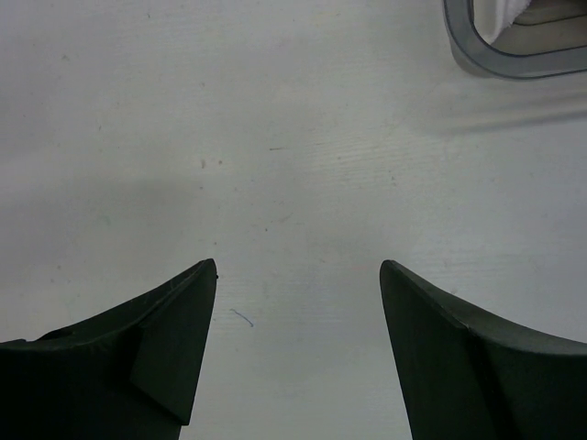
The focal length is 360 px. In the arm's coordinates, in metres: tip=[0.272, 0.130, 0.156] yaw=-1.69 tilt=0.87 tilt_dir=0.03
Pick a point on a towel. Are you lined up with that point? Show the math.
Towel: at (496, 16)
Where the gripper would land, going straight down: (330, 243)
Error right in the image ≈ 0.112 m
Error up in the image ≈ 0.155 m
Image right, in the arm's axes = (cos(yaw), sin(yaw)) = (cos(-1.69), sin(-1.69)) = (-0.119, -0.993)
Image up, in the arm's axes = (-sin(yaw), cos(yaw)) = (0.993, -0.119)
Move = error right × image right + error up × image up = 0.112 × (-0.119, -0.993) + 0.155 × (0.993, -0.119) = (0.141, -0.130) m
Goal = tip + move = (0.272, 0.130) + (0.141, -0.130) = (0.413, 0.000) m
Length of the move = √(0.141² + (-0.130)²) = 0.192 m
Lined up (within 0.02 m)? 0.192 ≥ 0.02, so no
